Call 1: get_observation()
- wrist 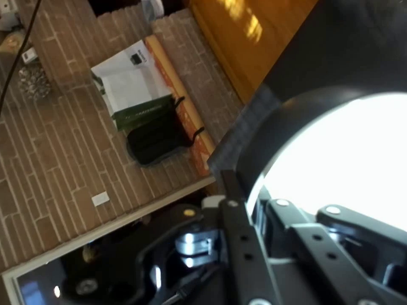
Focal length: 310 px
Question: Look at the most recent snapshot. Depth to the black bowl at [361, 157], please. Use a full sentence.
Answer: From where the picture was taken, the black bowl at [361, 157] is about 0.6 feet away.

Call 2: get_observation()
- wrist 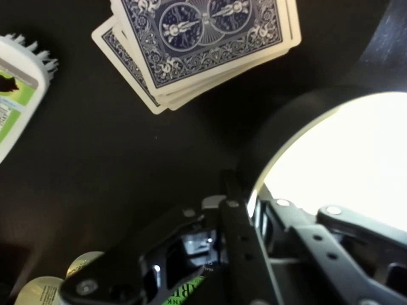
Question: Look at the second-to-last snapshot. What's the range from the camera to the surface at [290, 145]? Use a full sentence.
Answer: The camera is separated from the surface at [290, 145] by 0.4 feet.

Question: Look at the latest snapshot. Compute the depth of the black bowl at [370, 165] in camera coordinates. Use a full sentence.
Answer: The depth of the black bowl at [370, 165] is 0.6 feet.

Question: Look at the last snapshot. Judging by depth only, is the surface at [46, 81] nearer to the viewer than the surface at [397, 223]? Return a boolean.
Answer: true

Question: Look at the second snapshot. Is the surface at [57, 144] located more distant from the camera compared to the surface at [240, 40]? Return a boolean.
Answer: true

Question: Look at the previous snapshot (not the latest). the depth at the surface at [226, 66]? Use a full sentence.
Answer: The distance between the lens and the surface at [226, 66] is 8.0 feet.

